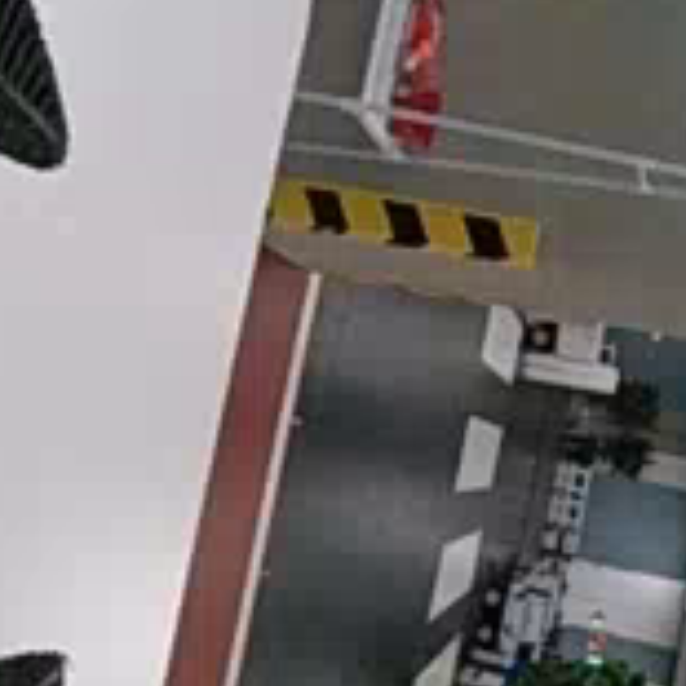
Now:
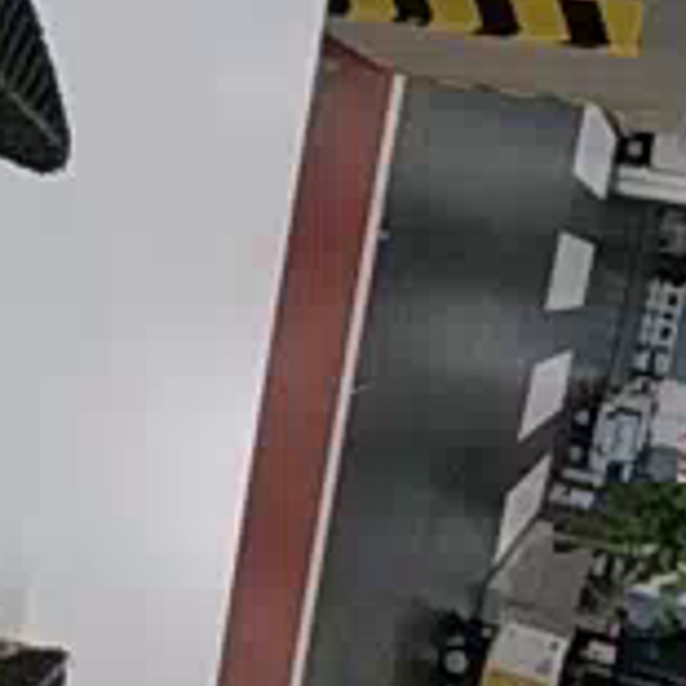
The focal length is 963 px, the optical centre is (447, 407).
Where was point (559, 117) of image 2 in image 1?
[468, 310]
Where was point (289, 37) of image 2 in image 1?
[224, 303]
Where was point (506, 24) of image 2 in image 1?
[415, 236]
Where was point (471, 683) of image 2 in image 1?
out of view
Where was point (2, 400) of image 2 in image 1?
out of view
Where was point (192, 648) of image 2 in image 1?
out of view
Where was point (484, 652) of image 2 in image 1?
out of view
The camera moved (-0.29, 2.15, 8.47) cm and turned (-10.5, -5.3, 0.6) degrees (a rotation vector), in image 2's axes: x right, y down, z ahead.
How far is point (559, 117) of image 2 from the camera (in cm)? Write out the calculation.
Match in image 1: (468, 310)
Lens distortion: small
Corrected for the turn = (468, 310) rotated by (10.5, 5.3, -0.6) degrees = (558, 124)
Disparity in y = 124 - 117 = 7 px, too small to triangulate
Depth by eye ≈ 579.8 cm
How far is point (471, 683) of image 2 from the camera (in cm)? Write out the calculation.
Match in image 1: out of view, so can't triangulate
Depth by eye ≈ 581.0 cm
